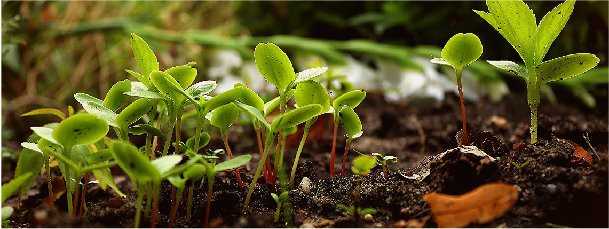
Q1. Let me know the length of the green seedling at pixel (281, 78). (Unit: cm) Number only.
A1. 5.0

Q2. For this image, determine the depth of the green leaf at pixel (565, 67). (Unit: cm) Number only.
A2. 16.1

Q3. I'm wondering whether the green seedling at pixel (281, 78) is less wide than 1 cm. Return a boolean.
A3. false

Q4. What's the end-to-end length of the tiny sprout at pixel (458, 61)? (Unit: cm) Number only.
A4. 3.9

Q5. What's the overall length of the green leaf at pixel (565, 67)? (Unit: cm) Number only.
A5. 2.2

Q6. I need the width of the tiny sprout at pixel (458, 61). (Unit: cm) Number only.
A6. 1.7

